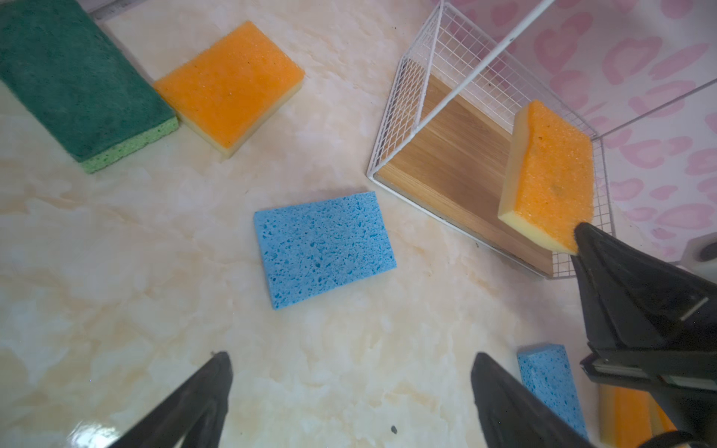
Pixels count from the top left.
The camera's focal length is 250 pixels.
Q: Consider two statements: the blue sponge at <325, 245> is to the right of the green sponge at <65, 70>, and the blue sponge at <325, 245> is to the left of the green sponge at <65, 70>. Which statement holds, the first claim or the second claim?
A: the first claim
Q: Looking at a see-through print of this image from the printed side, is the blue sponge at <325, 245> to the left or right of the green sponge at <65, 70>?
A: right
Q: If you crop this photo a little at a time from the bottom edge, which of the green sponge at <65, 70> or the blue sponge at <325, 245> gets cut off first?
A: the blue sponge
